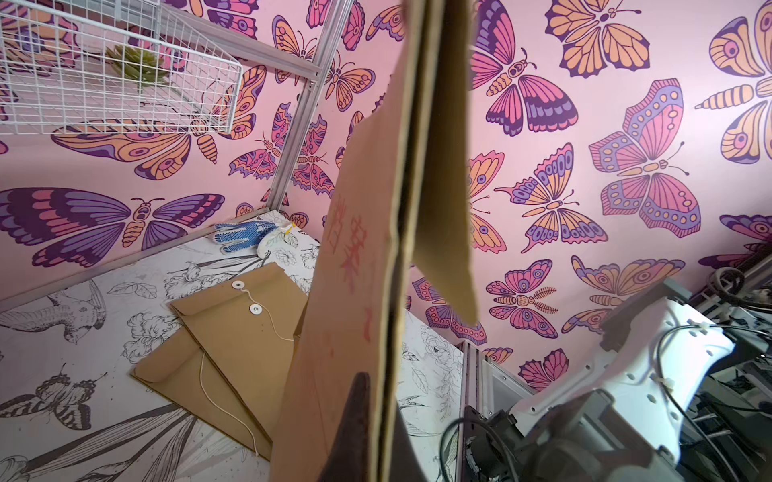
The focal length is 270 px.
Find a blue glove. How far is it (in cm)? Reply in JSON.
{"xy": [237, 236], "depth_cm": 67.5}
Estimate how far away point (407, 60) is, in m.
0.069
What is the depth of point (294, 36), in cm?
61.0
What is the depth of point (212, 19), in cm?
44.4
